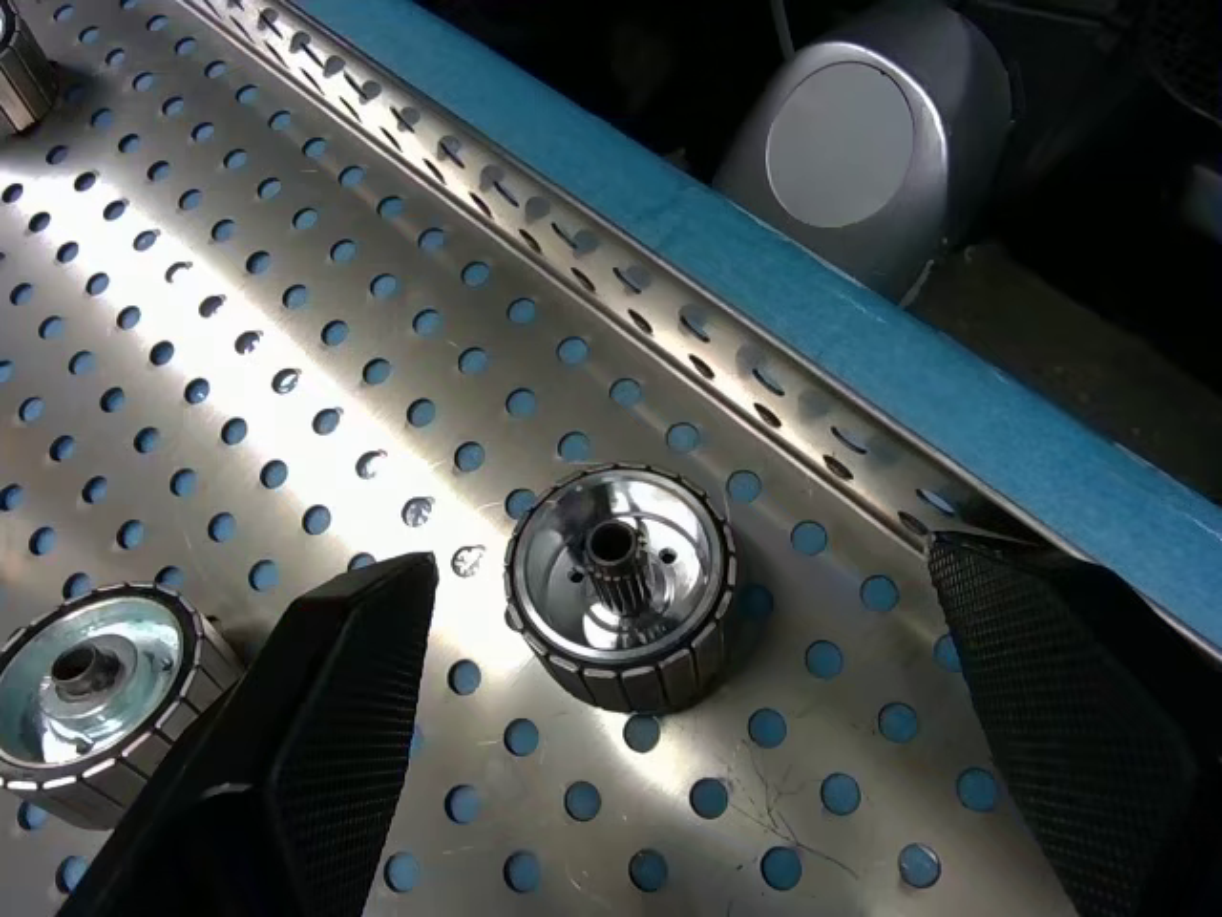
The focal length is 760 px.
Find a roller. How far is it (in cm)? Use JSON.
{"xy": [621, 583], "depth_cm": 11.6}
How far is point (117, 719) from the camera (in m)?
0.127
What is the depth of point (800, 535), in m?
0.147
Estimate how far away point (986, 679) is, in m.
0.095
